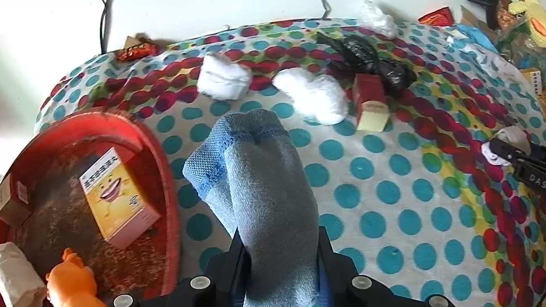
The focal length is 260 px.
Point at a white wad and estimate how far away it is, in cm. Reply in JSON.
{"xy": [316, 95], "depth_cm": 24.1}
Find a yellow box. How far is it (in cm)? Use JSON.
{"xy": [118, 192], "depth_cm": 19.6}
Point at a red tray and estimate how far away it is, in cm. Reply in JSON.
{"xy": [161, 156], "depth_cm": 20.5}
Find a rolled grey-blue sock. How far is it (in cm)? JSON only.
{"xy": [257, 190], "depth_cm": 10.6}
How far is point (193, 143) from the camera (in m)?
0.259
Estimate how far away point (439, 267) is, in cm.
18.7
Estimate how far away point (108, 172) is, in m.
0.206
